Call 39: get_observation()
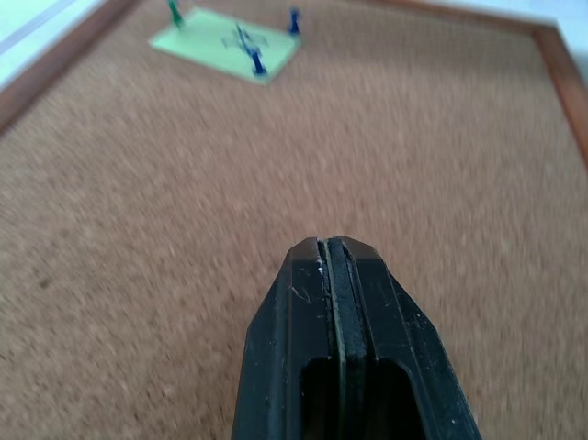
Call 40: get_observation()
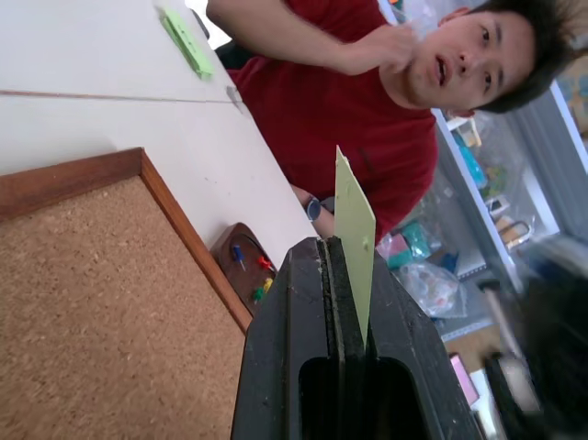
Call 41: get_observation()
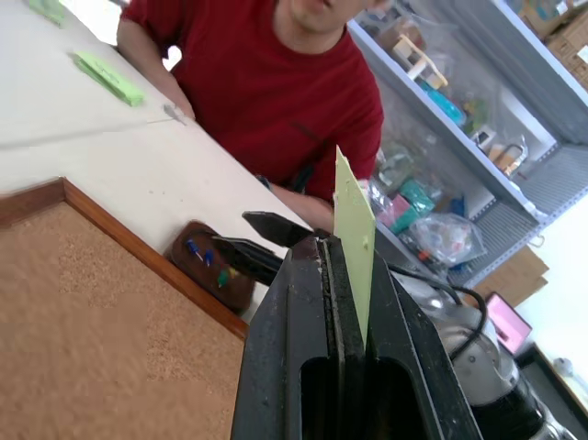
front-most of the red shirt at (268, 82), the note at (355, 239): the note
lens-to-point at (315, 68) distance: 26.1 inches
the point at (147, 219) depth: 12.4 inches
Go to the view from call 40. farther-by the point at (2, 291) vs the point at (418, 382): 3.1 inches
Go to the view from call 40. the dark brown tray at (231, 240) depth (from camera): 12.3 inches
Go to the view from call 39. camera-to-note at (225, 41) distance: 8.2 inches
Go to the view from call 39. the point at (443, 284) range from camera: 5.1 inches
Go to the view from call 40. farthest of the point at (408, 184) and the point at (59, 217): the point at (408, 184)
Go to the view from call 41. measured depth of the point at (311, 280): 2.8 inches
